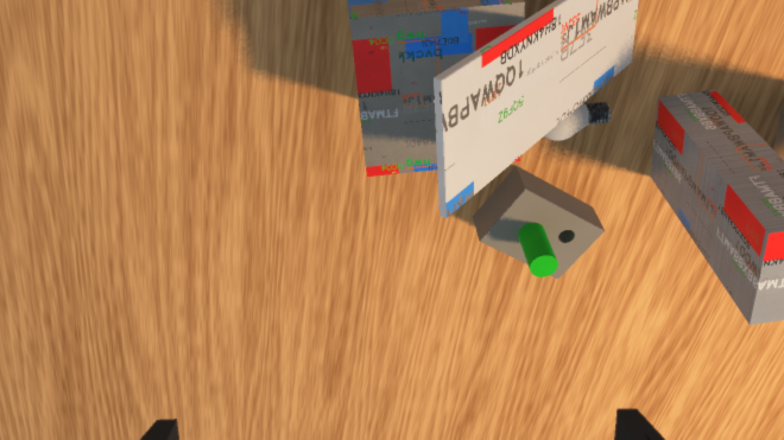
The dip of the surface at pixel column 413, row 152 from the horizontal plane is 0 degrees.
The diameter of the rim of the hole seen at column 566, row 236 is 0.5 inches.
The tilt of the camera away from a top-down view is 38 degrees.
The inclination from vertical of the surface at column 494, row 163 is 45 degrees.
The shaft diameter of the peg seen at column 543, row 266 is 0.9 inches.
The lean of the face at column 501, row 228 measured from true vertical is 89 degrees.
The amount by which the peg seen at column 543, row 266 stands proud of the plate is 1.6 inches.
